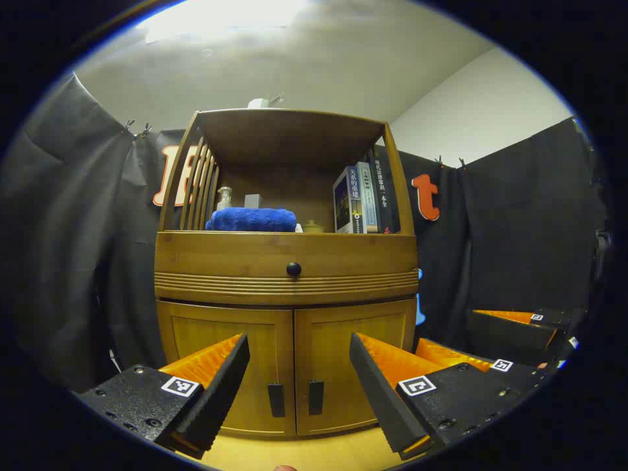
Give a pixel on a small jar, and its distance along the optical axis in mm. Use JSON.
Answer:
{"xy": [224, 196], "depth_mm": 607}

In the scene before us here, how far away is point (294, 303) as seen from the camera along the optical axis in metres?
0.353

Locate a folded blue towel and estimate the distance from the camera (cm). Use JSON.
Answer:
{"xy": [252, 219], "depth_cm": 39.9}

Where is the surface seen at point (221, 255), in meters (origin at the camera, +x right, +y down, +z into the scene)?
(-0.163, 0.040, 0.342)

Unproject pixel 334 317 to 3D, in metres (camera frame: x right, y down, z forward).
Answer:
(0.041, 0.177, 0.369)

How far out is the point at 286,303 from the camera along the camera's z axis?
0.350m

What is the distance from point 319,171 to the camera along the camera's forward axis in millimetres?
782

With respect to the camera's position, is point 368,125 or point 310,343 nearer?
point 310,343

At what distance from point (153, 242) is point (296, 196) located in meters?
0.610

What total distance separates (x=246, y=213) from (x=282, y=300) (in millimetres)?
204

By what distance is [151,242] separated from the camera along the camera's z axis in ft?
2.112

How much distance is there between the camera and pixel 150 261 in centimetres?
62.7

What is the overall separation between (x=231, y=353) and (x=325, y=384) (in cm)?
38.1

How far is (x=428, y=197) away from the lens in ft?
3.439

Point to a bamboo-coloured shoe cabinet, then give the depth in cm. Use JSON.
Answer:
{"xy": [286, 274], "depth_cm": 36.0}

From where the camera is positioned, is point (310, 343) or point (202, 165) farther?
point (202, 165)

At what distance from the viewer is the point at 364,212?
544mm

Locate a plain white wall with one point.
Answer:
[471,111]

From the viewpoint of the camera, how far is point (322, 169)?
0.784 meters

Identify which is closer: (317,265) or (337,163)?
(317,265)

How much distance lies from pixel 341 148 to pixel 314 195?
22.0 centimetres

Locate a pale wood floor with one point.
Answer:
[301,451]
